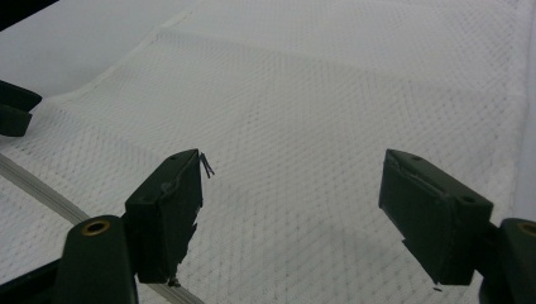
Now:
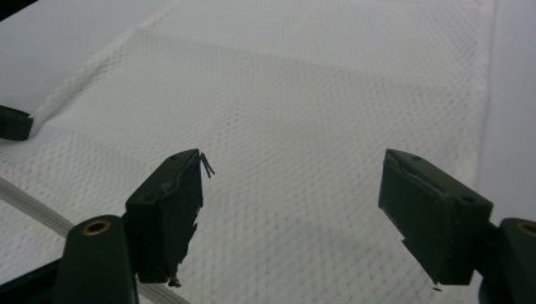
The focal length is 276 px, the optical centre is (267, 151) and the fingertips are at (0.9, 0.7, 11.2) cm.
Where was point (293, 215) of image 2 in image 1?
[315, 217]
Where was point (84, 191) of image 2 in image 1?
[101, 184]
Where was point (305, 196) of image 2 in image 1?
[327, 198]
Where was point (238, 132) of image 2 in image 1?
[258, 131]
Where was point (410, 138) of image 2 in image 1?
[440, 143]
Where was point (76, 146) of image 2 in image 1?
[96, 139]
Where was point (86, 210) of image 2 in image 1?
[102, 203]
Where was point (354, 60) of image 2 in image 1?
[380, 61]
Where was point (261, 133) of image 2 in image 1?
[281, 132]
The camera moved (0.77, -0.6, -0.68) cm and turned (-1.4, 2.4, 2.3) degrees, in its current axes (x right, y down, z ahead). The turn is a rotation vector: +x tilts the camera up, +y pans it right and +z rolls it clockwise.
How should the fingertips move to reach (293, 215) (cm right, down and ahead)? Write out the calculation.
Match in image 1: (315, 217)
Lens distortion: small
Corrected for the turn = (315, 217) rotated by (1.4, -2.4, -2.3) degrees = (305, 208)
Disparity in x = 305 - 293 = 12 px
Pixels from centre = 305 - 267 = 38 px
Depth = (focal length * move right - pixels from centre * move ahead) / disparity = (276 * 0.77 - 38 * (-0.68)) / 12 = (212.52 - (-25.84)) / 12 = 238.36 / 12 = 19.9 cm
Right of the camera = (x - centre x) * depth / focal length = (293 - 267) * 19.9 / 276 = 1.9 cm
Down from the camera = (y - centre y) * depth / focal length = (215 - 151) * 19.9 / 276 = 4.6 cm
Offset = (right, down, depth) - fingertips = (1.9, 4.6, 19.9) - (0.9, 0.7, 11.2) = (1.0, 3.9, 8.7) cm
Between the fingers? no
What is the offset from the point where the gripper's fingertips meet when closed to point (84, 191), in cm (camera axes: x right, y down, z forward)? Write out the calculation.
Match in image 1: (101, 184)
Lens distortion: small
Corrected for the turn = (101, 184) rotated by (1.4, -2.4, -2.3) degrees = (87, 185)
Disparity in y = 185 - 191 = -6 px, too small to triangulate
Depth by eye ≈ 22.3 cm
Right of the camera ≈ -15.0 cm
Down from the camera ≈ 3.3 cm
Offset = (right, down, depth) - fingertips = (-15.0, 3.3, 22.3) - (0.9, 0.7, 11.2) = (-15.9, 2.6, 11.1) cm
Between the fingers? no
